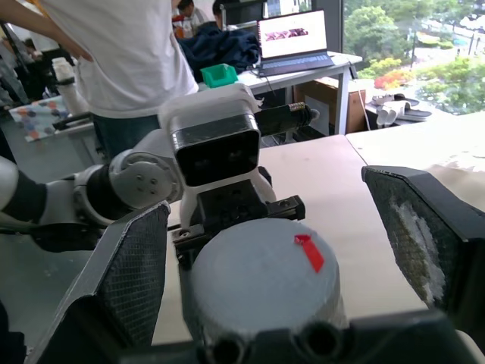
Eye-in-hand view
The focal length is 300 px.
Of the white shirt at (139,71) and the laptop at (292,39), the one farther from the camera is the laptop.
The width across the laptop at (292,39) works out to 28 centimeters.
